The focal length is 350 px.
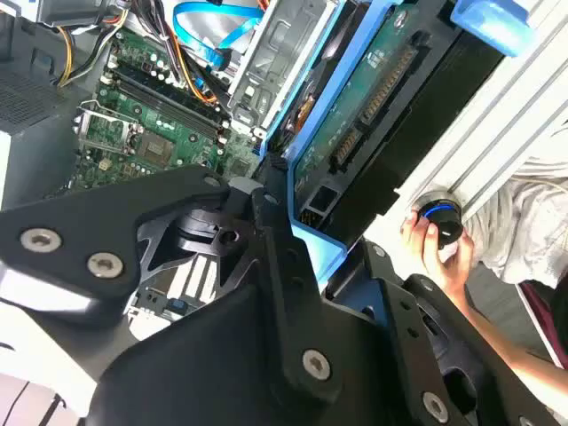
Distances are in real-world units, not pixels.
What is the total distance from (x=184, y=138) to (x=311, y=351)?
43.1 centimetres

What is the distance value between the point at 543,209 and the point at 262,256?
0.841 metres

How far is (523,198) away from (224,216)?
822 millimetres

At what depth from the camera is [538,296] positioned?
893 mm

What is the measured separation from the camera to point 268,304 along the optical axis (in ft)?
0.244

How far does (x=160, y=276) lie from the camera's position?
0.477 meters

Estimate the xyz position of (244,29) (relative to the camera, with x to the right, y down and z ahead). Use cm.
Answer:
(-3.7, -17.7, 34.1)

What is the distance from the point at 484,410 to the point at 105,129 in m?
0.486

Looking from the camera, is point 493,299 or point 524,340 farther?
point 524,340

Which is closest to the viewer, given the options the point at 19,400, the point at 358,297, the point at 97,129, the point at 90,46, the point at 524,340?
the point at 358,297

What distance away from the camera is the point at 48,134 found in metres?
0.375

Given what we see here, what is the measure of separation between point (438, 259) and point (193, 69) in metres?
0.402

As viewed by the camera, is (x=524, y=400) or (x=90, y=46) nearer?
(x=524, y=400)

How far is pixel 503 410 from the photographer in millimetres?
76

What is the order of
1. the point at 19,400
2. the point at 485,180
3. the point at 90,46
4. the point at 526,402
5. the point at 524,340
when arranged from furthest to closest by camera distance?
the point at 524,340
the point at 19,400
the point at 485,180
the point at 90,46
the point at 526,402

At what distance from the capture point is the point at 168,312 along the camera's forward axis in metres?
0.443

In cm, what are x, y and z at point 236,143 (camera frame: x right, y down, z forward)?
(-5.9, -8.8, 45.8)

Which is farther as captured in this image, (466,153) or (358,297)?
(466,153)

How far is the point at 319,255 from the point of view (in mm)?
125

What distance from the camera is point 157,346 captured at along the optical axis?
5.9 centimetres

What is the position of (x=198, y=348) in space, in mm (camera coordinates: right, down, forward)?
(-15, 24, 62)

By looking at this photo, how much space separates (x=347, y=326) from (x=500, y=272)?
93.0cm

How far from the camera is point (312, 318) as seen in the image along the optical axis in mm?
72
